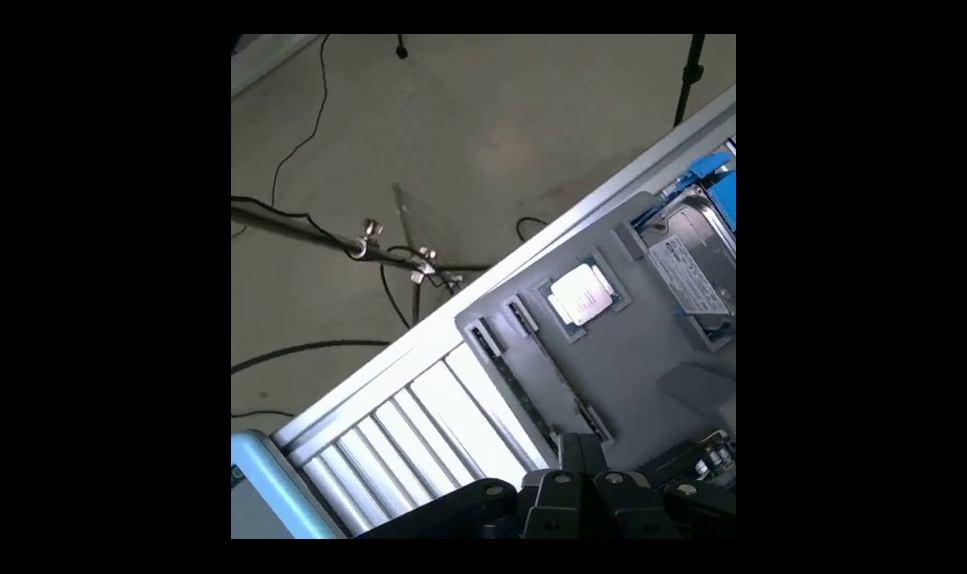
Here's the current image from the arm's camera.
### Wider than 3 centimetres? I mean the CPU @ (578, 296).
Yes.

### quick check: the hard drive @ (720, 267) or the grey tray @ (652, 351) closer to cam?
For the hard drive @ (720, 267) versus the grey tray @ (652, 351), closer to the camera is the hard drive.

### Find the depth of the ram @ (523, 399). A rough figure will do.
The distance between the lens and the ram @ (523, 399) is 34 centimetres.

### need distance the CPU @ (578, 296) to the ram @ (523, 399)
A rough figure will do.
The vector from the CPU @ (578, 296) to the ram @ (523, 399) has a length of 10 centimetres.

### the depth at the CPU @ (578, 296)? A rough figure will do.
The depth of the CPU @ (578, 296) is 35 centimetres.

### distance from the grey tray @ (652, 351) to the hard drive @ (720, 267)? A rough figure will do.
As the crow flies, the grey tray @ (652, 351) to the hard drive @ (720, 267) is 14 centimetres.

